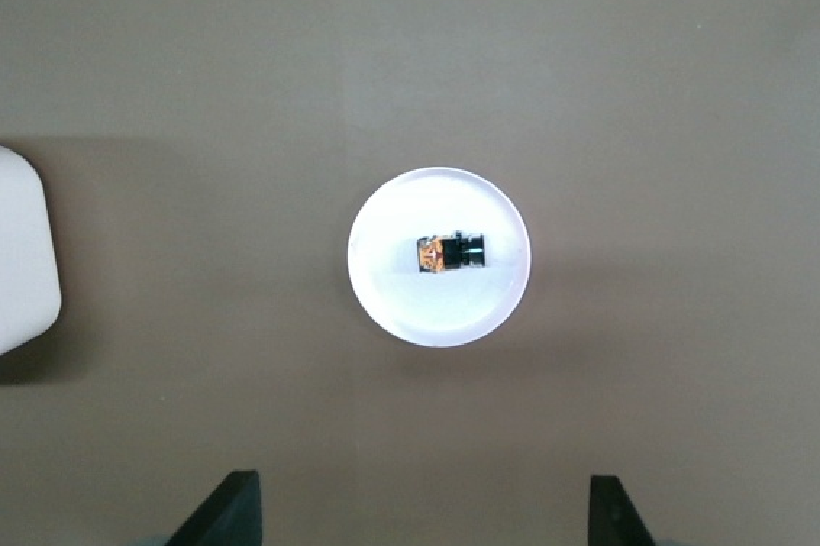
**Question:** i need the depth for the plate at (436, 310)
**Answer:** 23.5 inches.

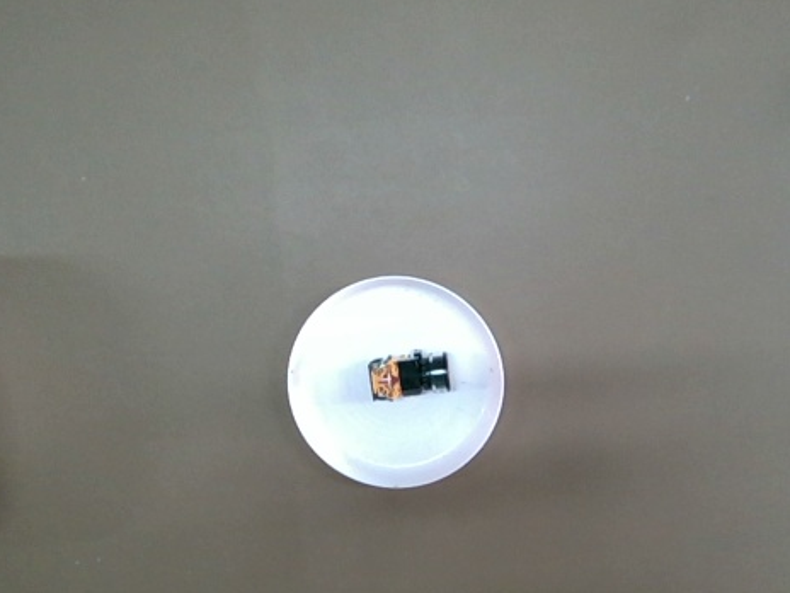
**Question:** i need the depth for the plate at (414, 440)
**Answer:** 23.3 inches.

